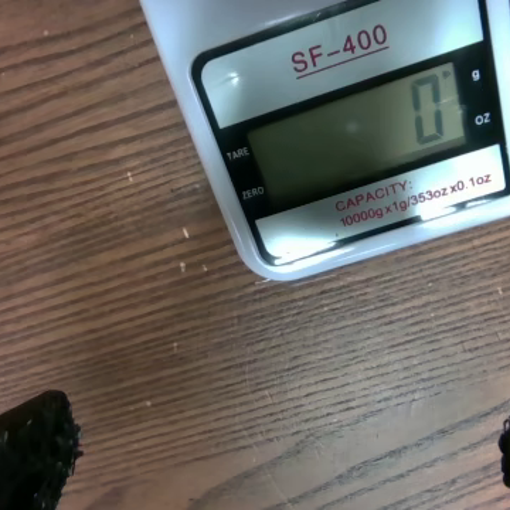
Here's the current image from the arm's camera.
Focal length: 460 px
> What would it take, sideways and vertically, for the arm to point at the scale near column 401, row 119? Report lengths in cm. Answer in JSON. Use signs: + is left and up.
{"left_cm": -2.5, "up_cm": 5.3}
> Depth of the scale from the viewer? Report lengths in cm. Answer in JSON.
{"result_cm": 11.2}
